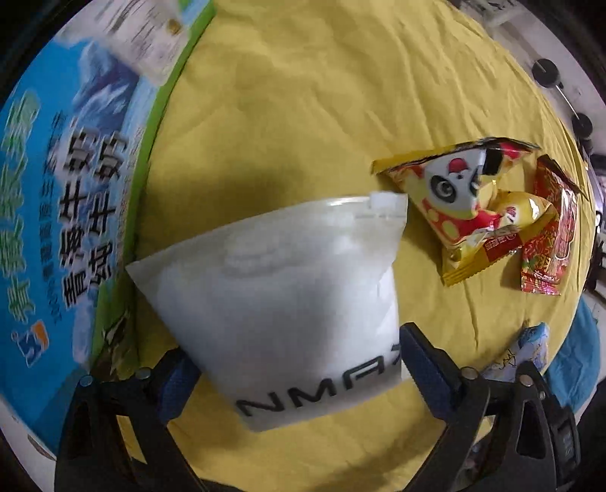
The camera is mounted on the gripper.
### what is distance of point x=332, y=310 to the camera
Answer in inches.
around 3.0 in

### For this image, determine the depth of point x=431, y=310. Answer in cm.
around 11.8 cm

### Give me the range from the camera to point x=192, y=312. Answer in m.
around 0.074 m

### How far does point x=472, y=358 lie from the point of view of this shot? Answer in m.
around 0.119 m

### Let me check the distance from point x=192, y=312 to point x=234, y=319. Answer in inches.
around 0.6 in

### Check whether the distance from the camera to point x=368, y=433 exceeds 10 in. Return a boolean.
false

